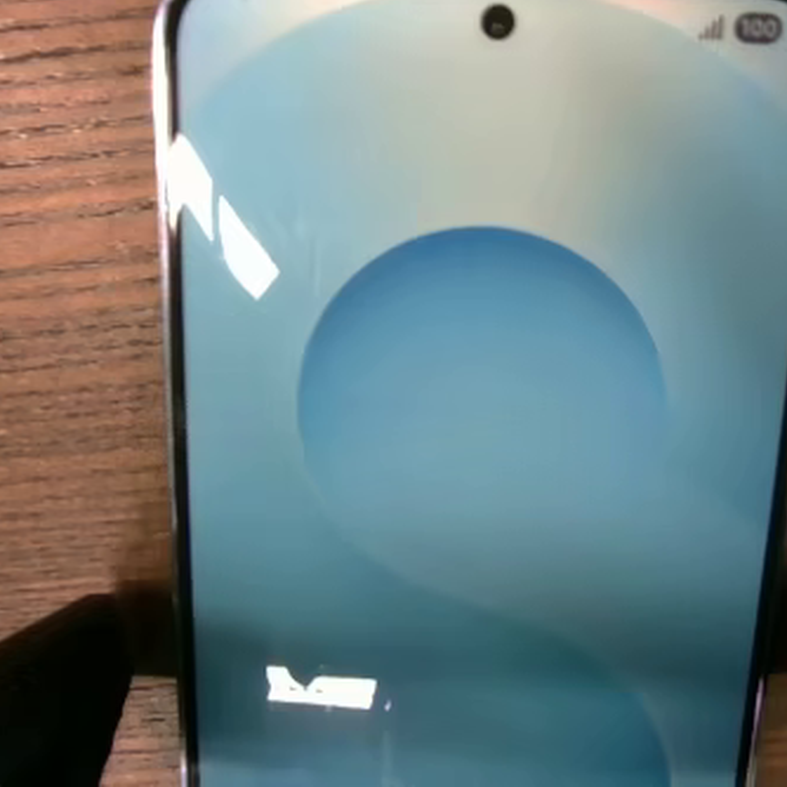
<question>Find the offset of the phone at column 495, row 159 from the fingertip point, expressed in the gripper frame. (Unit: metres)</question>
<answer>right: 0.001 metres, then up: 0.056 metres, then forward: 0.011 metres</answer>
